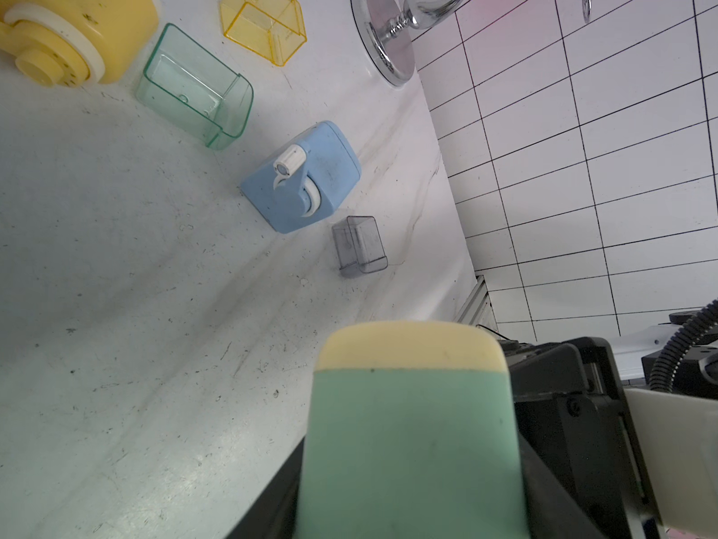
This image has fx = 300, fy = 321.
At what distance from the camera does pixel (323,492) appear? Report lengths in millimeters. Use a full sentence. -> The z-distance from the camera to pixel (323,492) is 65 mm.
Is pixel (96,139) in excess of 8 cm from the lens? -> Yes.
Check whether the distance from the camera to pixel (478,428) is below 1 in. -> No.
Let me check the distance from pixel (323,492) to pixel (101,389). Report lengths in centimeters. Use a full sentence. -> The distance from pixel (323,492) to pixel (101,389) is 18.2 cm.
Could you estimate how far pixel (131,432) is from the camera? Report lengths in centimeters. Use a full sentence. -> In camera coordinates, pixel (131,432) has a depth of 19.5 cm.
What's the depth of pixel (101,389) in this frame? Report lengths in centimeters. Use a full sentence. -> The z-distance from the camera to pixel (101,389) is 18.8 cm.
